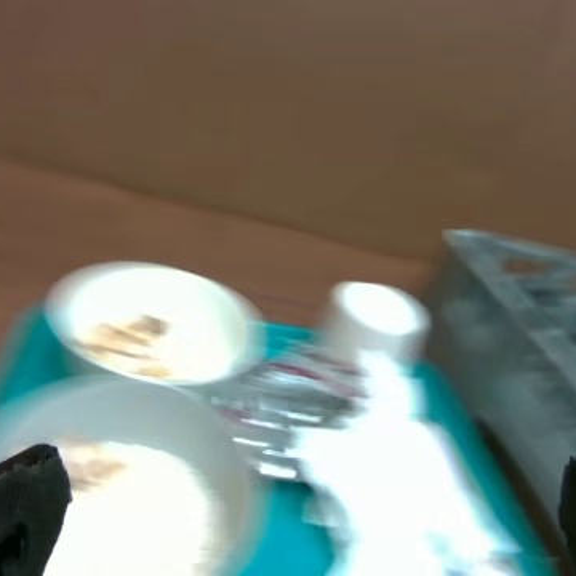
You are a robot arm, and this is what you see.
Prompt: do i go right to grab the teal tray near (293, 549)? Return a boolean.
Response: False

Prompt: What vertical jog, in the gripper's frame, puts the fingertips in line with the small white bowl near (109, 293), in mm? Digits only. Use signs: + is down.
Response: 85

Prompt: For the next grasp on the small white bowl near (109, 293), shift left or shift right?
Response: left

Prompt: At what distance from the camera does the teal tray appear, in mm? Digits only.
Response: 269

